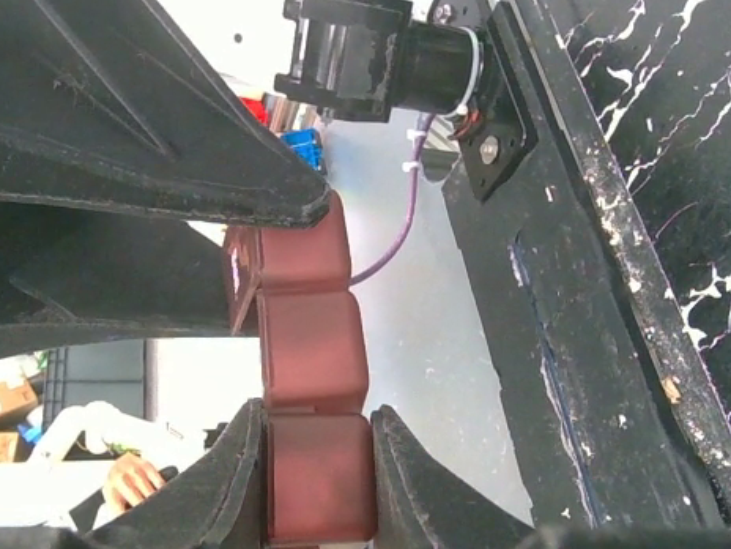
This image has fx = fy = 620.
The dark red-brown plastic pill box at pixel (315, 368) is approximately 2.2 cm in width.
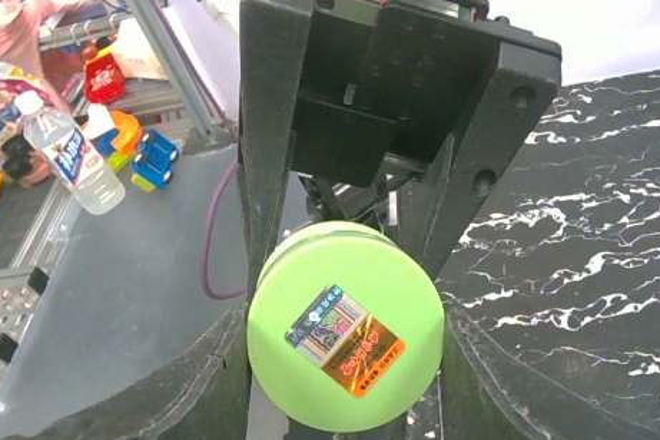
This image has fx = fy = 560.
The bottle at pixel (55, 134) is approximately 6.0 cm in width.
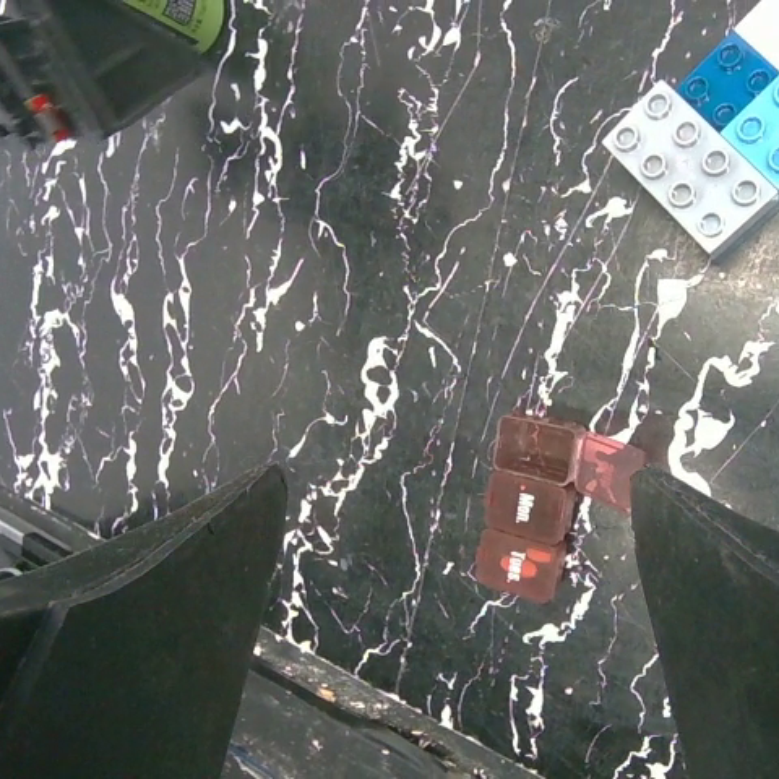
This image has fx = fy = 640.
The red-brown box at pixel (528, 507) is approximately 2.8 cm in width.
